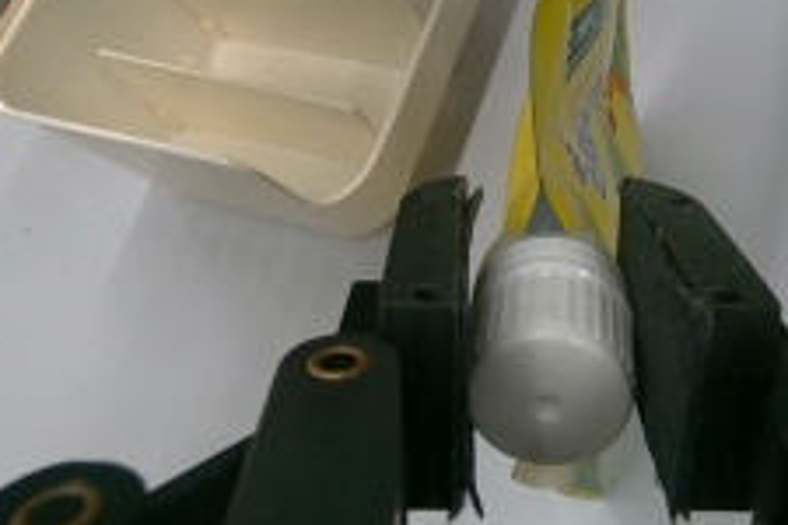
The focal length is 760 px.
Can you tell how far the white divided bin @ (x=292, y=124) is from the camera in meters? Digits only.
0.300
Can you tell how far the white cap @ (x=551, y=376) is from the camera in meters? Digits only.
0.085
For the white cap @ (x=551, y=376), is its width over 0.03 meters? Yes or no?
No
How far are the white divided bin @ (x=292, y=124) and the white cap @ (x=551, y=376) from each other in meters? Digits only.
0.233
Tell me the actual length of the white cap @ (x=551, y=376). In meters, please. Digits only.
0.027
